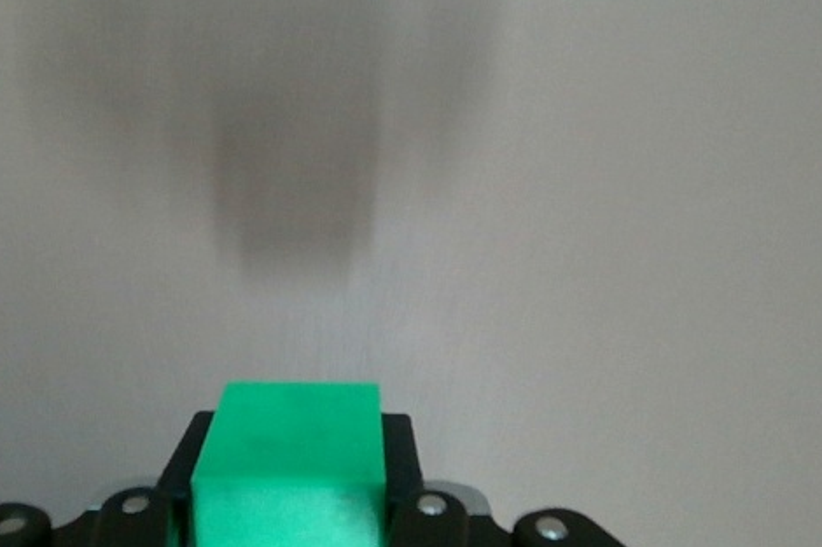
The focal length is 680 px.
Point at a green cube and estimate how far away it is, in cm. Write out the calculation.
Position in the image: (291, 509)
Opposite edges: (195, 507), (383, 507)
Span in the image = 383 - 195 = 188 px
Actual span ≈ 3.3 cm
Depth = focal length × actual span / span in the image = 680 × 3.3 / 188 = 11.9 cm
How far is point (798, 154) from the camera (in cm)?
20.6
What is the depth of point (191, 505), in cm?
12.4
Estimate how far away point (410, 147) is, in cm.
20.6
